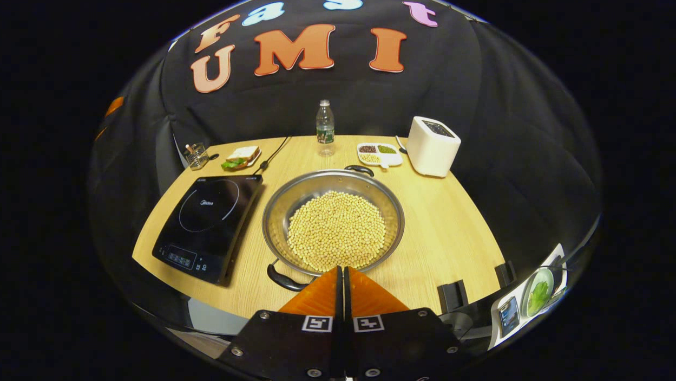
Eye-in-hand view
Estimate the distance from the camera to the point at (224,295). 22.0 cm
Where in the image can you see the black induction cooktop? If it isn't there, say "not visible". (207,221)
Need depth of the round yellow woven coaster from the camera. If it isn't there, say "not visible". not visible
Distance of the point at (375,277) from the lens? 27.0 cm
If you stretched a string from the wide steel pot @ (274,211) straight to the point at (274,202), how long would it be? If it isn't there, say "not visible". 2.0 cm
Any white toaster in view? Yes
